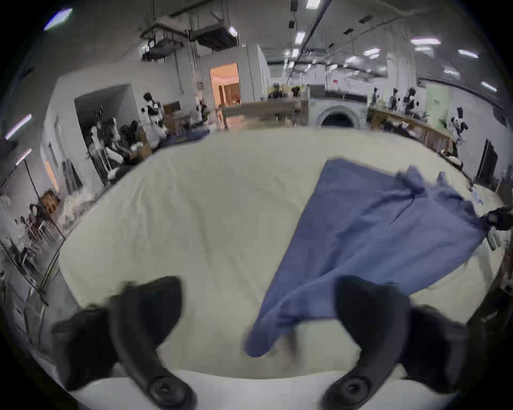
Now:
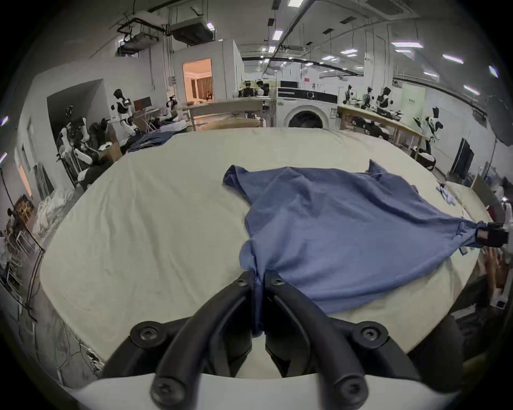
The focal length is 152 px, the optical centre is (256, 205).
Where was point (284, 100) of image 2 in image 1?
[316, 100]
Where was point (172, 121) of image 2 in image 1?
[203, 124]
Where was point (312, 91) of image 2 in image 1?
[342, 92]
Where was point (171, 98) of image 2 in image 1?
[201, 101]
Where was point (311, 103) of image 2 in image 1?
[342, 104]
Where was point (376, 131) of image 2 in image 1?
[405, 134]
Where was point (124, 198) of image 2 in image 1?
[163, 185]
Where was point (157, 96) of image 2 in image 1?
[186, 101]
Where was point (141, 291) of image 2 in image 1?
[181, 271]
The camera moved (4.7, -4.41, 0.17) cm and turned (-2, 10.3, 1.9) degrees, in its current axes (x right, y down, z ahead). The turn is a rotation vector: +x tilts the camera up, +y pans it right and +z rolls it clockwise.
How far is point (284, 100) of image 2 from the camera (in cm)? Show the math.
In image 1: (316, 100)
Lens distortion: too large to triangulate
Depth by eye ≈ 110.3 cm
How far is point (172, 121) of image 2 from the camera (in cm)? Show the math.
In image 1: (203, 124)
Lens distortion: too large to triangulate
Depth by eye ≈ 296.5 cm
